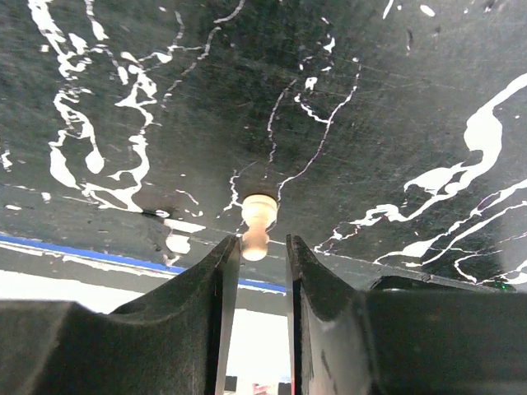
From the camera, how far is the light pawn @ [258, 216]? 160 mm
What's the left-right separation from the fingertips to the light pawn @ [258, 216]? 1 mm left
